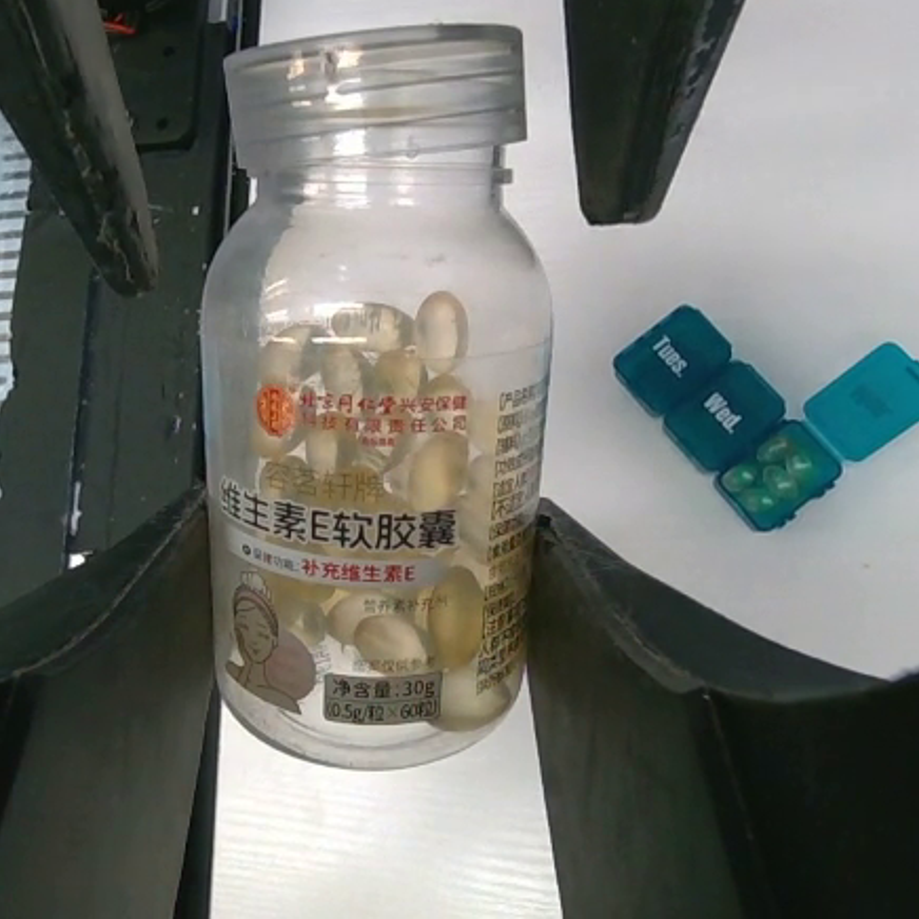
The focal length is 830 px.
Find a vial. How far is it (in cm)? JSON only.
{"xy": [376, 308], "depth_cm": 10.1}
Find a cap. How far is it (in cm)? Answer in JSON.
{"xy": [399, 91], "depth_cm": 9.5}
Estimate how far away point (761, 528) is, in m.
0.300
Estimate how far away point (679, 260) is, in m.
0.344
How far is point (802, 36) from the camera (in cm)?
35.1
